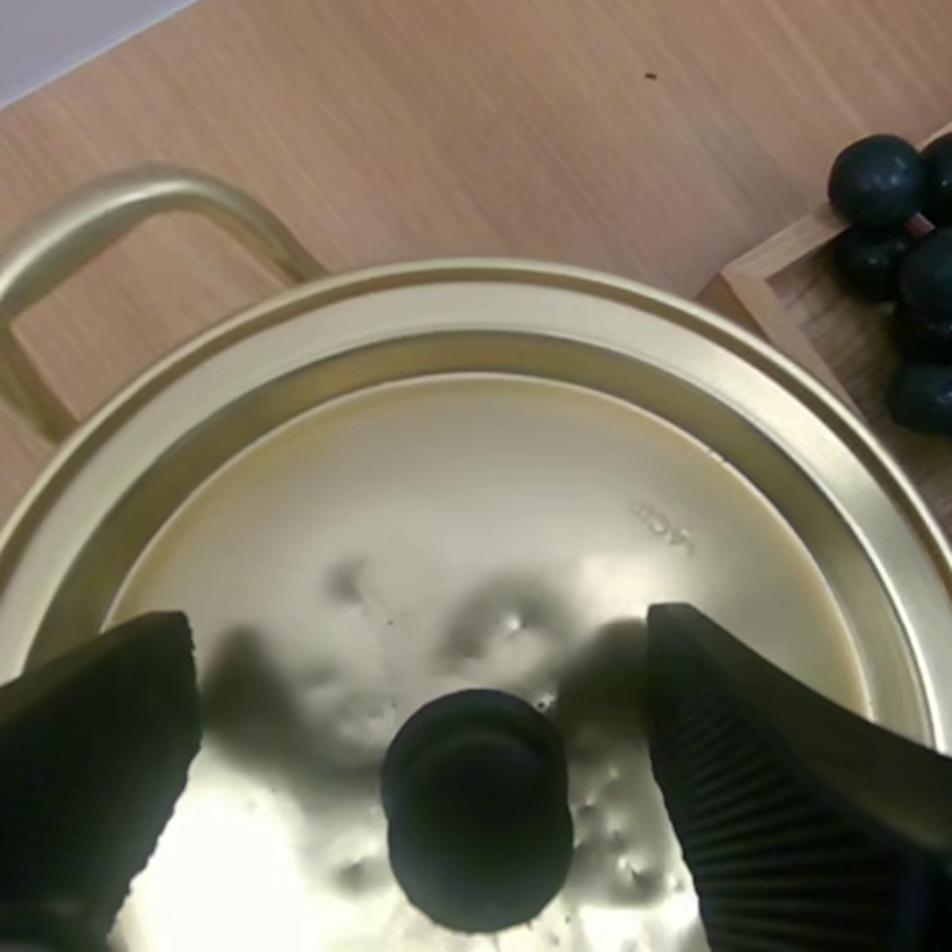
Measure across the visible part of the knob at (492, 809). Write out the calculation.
Real span ≈ 2.3 cm
Endpoints: (386, 821), (568, 802)
Apparent span = √((568 - 386)² + (821 - 802)²) = 183 px
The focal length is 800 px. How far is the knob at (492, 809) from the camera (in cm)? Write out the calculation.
Depth = focal length · real span / apparent span = 800 · 2.3 / 183 = 10.1 cm
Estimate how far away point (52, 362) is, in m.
0.205
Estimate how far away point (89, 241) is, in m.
0.120
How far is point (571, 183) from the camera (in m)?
0.219
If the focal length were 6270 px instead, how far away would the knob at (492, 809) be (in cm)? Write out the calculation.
Depth = focal length · real span / apparent span = 6270 · 2.3 / 183 = 78.8 cm
